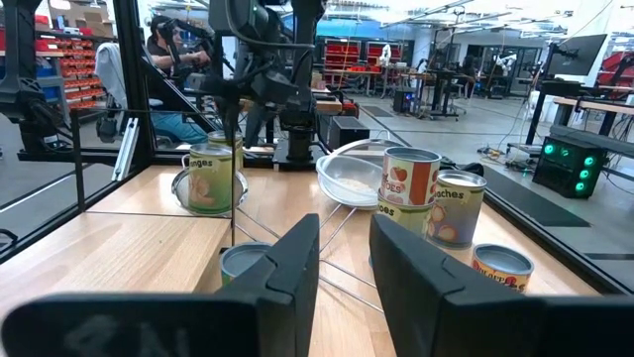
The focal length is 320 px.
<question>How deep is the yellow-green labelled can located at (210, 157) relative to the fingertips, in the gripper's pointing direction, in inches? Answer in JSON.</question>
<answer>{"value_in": 13.4}</answer>
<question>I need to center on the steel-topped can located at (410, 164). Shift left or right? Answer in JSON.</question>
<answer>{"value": "right"}</answer>
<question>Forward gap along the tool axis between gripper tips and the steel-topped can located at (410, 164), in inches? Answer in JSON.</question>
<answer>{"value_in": 9.3}</answer>
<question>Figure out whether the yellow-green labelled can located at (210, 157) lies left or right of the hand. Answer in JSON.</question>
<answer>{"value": "left"}</answer>
